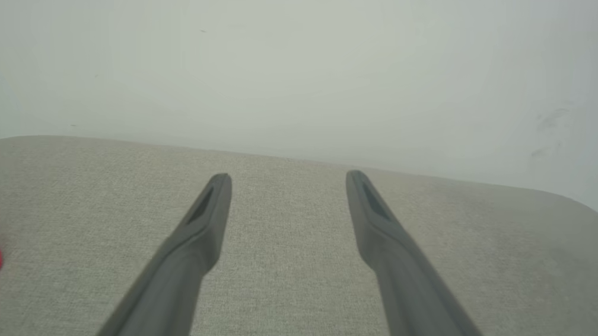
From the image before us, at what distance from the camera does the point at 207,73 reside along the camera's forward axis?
58.1 cm

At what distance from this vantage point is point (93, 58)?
0.552 meters

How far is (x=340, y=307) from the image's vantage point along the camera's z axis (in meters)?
0.251

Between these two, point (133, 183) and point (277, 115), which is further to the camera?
point (277, 115)

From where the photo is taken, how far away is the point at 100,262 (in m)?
0.248

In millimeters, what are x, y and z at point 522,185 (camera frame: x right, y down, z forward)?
(624, 48, 790)

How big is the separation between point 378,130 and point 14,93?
2.557ft

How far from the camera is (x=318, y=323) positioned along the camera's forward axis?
0.236 metres

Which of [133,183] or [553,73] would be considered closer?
[133,183]

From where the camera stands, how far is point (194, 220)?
87 mm

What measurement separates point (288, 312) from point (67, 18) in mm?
636

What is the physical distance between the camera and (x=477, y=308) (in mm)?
272

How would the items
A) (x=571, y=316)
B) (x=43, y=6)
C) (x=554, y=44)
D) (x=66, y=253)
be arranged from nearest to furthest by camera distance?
1. (x=66, y=253)
2. (x=571, y=316)
3. (x=43, y=6)
4. (x=554, y=44)

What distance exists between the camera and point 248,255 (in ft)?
0.924

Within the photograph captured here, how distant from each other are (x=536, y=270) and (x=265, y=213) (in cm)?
32.8

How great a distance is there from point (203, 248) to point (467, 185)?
0.547m

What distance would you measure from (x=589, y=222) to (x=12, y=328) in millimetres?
770

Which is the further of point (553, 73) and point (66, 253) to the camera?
point (553, 73)

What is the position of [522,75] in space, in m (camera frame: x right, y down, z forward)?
(0.510, -0.211, 0.634)

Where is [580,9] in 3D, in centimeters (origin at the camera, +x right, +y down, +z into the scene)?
(60.5, -34.0, 57.3)

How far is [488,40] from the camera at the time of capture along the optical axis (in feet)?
1.940

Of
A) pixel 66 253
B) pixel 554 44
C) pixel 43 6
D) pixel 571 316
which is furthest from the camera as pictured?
pixel 554 44

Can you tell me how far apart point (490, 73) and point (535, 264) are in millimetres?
456
